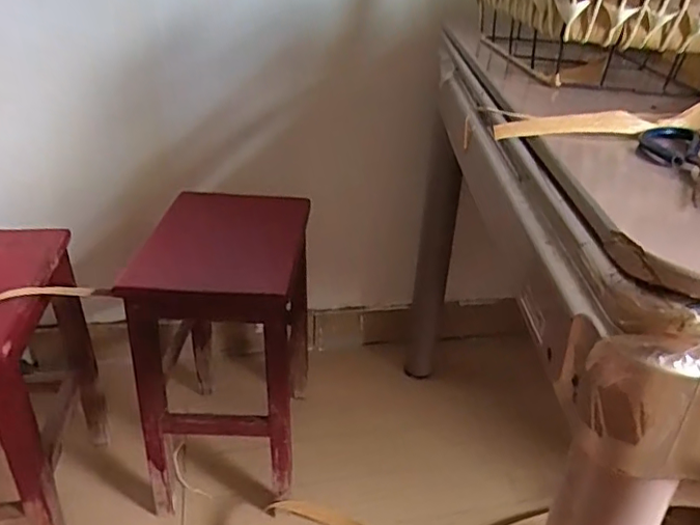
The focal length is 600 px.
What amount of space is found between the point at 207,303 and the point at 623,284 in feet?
1.990

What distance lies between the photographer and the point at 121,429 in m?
1.189

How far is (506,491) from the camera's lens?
1176 mm

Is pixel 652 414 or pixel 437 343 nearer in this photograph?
pixel 652 414

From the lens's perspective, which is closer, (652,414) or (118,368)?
(652,414)

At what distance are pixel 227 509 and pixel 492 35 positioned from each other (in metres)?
0.891

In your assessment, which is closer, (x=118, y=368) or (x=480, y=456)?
(x=480, y=456)

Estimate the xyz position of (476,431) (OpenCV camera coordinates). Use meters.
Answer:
(0.279, 0.371, 1.311)

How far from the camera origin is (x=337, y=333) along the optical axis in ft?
4.801

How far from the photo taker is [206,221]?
44.94 inches

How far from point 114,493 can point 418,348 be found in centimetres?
69.7

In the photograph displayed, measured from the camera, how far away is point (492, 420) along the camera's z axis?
4.324 ft

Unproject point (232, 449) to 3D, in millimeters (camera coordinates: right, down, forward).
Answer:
(-224, 360, 1177)

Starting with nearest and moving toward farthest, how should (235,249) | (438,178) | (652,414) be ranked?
(652,414), (235,249), (438,178)

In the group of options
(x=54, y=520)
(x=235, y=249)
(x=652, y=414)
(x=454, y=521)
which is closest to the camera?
(x=652, y=414)

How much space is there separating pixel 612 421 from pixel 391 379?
3.662 feet

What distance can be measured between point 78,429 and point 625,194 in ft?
3.421

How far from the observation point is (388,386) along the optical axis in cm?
142.1

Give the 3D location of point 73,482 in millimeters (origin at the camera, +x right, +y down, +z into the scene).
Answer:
(-497, 398, 1123)

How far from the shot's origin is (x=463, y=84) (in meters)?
0.932

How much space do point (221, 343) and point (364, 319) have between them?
335 mm

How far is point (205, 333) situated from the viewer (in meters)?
1.215

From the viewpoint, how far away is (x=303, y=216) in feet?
3.589
